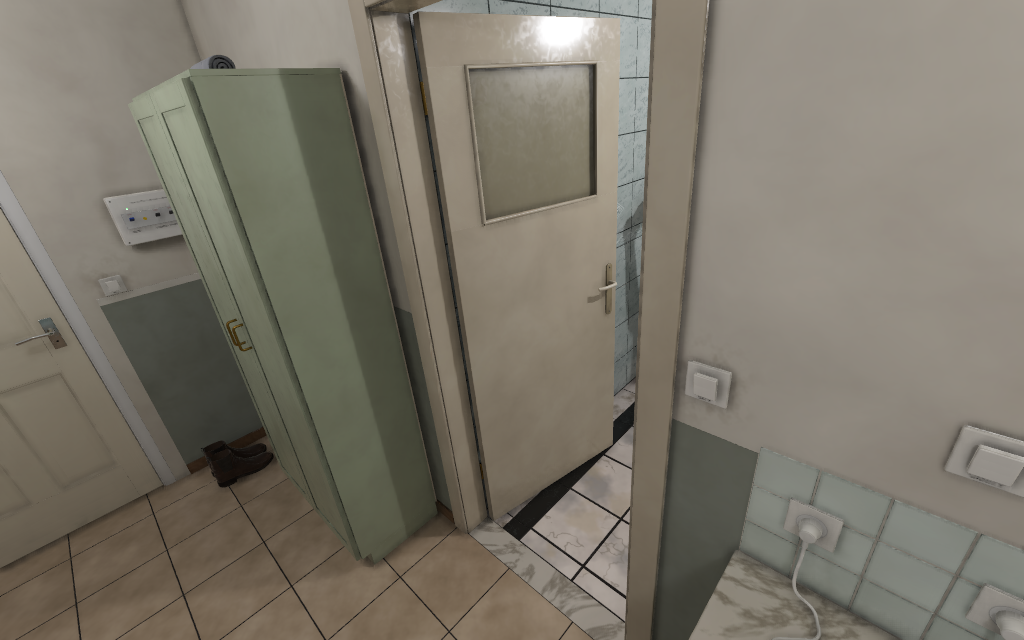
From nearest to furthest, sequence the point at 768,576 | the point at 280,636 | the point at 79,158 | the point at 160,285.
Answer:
the point at 768,576 → the point at 280,636 → the point at 79,158 → the point at 160,285

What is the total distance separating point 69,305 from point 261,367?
110.8cm

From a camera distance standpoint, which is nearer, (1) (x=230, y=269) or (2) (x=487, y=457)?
(1) (x=230, y=269)

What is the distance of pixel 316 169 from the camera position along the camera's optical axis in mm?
1340

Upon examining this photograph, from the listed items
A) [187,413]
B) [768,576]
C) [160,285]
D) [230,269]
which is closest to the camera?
[768,576]

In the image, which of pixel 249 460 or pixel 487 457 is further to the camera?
pixel 249 460

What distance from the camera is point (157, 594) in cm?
188.2

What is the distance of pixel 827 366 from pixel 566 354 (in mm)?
1305

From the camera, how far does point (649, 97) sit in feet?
2.446

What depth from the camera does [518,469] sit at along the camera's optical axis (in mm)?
2043

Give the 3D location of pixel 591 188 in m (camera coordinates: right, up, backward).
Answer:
(0.324, 0.536, -1.782)

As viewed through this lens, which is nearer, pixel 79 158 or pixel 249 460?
pixel 79 158

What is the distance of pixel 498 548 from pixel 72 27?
2.839 m

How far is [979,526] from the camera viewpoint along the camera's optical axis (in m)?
0.649

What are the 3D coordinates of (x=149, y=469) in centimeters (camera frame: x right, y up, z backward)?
(-199.3, -82.2, -240.3)

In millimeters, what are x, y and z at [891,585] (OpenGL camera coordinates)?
(666, -466, -767)

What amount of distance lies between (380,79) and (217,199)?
58.6cm

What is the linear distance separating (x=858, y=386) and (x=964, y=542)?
0.276 metres

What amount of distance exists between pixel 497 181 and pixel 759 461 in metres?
1.142

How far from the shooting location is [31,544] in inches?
83.55

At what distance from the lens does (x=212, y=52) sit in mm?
1996

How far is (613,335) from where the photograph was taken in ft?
7.028

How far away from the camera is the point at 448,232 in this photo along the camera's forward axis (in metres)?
1.475
